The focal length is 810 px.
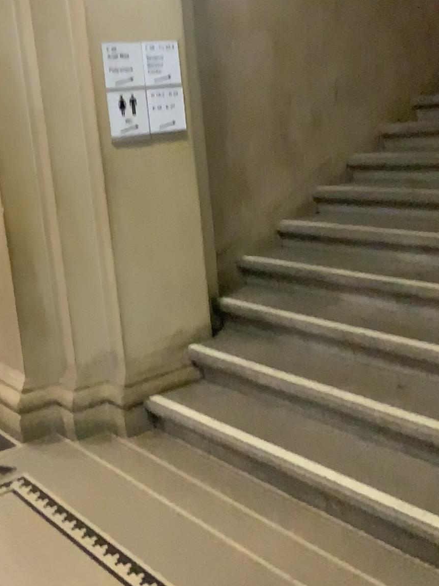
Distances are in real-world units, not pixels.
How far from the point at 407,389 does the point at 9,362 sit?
76.9 inches

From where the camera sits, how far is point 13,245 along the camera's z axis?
3875mm

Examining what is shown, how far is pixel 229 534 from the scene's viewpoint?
2922mm

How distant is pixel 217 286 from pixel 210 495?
4.96 feet

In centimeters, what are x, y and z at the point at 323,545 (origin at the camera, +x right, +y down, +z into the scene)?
(35, 85, 280)

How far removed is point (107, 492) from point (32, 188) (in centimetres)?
145

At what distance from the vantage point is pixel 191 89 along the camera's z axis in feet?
13.7

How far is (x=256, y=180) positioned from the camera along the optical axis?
4.67 m

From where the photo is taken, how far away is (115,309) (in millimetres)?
3904

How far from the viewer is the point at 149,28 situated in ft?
12.3

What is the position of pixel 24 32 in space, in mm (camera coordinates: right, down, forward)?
(-878, -1172, 3578)

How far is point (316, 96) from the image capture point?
16.2ft

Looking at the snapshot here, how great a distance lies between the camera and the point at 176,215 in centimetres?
405

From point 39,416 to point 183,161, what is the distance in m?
1.44

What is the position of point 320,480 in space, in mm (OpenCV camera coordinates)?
(361, 671, 2962)

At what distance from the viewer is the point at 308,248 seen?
4516 millimetres
